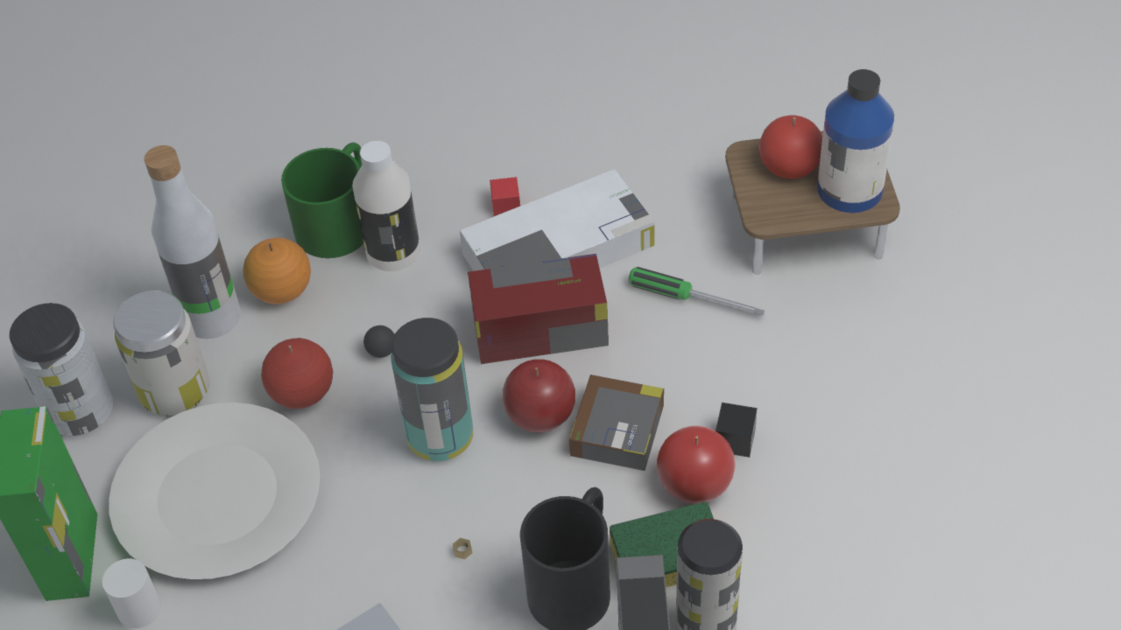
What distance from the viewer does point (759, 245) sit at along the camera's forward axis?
5.525 feet

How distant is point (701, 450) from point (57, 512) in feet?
1.850

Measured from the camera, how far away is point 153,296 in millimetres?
1582

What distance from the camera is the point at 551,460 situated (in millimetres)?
1583

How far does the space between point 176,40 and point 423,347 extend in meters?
0.700

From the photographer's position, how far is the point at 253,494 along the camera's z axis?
5.145 ft

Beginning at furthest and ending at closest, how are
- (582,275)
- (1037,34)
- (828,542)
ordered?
(1037,34) → (582,275) → (828,542)

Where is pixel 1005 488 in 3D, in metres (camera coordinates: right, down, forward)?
(0.410, 0.160, 1.542)

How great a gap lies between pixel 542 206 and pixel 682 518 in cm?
40.1

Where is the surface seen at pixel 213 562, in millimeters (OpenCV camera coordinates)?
(-314, 224, 1514)

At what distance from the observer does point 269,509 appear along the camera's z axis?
1557mm

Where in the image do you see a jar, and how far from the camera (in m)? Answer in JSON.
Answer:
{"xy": [432, 388], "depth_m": 1.494}

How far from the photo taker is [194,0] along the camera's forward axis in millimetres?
2036

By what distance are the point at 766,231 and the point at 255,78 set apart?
0.654 meters

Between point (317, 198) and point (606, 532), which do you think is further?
point (317, 198)

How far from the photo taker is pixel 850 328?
1669mm

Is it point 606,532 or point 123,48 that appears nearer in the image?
point 606,532

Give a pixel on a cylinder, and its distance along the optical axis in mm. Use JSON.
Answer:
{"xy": [131, 593], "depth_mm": 1448}

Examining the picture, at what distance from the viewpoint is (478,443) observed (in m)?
1.600
